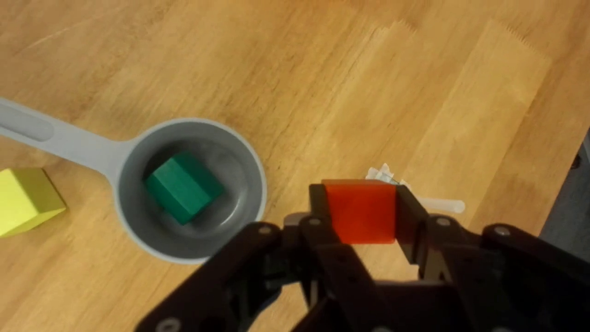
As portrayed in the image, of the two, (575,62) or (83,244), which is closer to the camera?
(83,244)

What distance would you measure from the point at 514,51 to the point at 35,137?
0.391m

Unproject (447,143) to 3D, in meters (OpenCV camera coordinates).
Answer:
(0.135, -0.022, 0.302)

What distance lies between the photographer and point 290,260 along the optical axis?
4.66 inches

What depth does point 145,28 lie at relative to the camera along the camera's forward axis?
0.846 ft

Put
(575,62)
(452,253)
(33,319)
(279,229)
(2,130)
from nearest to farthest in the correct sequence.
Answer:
(452,253) → (279,229) → (2,130) → (33,319) → (575,62)

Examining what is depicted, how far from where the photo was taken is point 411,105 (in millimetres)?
298

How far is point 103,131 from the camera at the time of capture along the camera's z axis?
9.70 inches

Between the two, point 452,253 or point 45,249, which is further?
point 45,249

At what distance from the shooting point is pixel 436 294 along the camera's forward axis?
0.092 m

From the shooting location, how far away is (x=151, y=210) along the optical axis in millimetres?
232

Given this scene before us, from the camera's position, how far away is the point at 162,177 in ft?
0.705

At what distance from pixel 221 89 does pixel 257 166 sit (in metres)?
0.091

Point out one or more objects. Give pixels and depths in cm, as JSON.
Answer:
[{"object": "green block", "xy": [184, 186], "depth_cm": 21.7}, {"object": "grey pot", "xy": [235, 152], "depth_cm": 23.9}, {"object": "red block", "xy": [362, 214], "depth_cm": 16.1}, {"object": "yellow block", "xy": [27, 200], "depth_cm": 20.8}]

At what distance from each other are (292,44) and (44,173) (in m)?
0.207

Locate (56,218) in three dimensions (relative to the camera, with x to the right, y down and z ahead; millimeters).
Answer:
(-167, 35, 236)

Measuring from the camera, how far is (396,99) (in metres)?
0.296

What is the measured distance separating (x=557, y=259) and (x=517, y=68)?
0.284m
